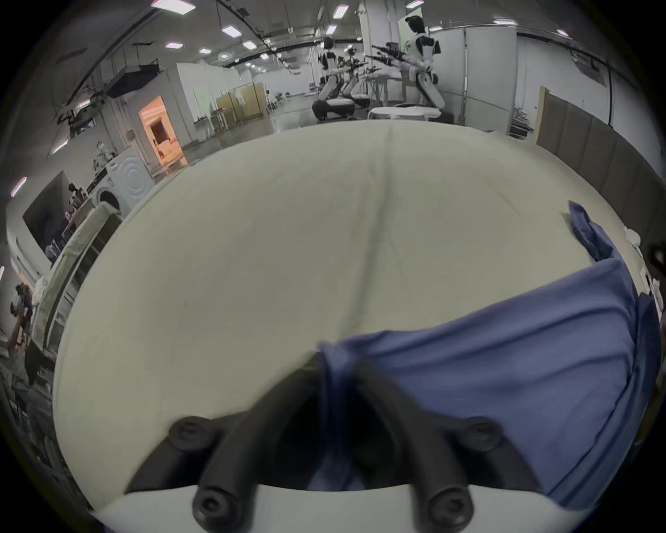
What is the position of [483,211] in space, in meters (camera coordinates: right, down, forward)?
(0.191, -0.071, 0.198)

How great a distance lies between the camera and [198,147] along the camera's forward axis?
13.708ft

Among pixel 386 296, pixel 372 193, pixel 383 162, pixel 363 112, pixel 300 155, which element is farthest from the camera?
pixel 363 112

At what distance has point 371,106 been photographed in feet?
10.84

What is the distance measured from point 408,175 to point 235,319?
11.50 inches

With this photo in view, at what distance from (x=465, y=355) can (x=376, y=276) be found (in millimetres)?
91

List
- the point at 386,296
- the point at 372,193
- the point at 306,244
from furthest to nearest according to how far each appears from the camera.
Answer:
the point at 372,193
the point at 306,244
the point at 386,296

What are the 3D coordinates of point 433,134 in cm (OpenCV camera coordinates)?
(29.0, -38.3, 43.9)

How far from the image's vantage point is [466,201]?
212mm

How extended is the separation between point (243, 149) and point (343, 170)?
0.47 metres

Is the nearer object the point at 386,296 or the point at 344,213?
the point at 386,296

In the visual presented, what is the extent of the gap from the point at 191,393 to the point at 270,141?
2.197ft

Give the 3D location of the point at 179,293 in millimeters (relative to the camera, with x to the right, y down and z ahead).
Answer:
(-172, 30, 177)

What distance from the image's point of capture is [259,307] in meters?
0.15

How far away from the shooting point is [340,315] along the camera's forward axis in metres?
0.14

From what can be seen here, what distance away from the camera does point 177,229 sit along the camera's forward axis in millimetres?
272

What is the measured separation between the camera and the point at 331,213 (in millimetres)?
220

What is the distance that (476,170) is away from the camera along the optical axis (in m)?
0.28

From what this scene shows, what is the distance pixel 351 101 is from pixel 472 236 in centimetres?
361.6

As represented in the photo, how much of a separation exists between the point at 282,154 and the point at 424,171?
31.7 cm

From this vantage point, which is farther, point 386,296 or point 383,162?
point 383,162

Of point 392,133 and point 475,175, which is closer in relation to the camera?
point 475,175

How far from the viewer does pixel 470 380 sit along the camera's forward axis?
92 mm
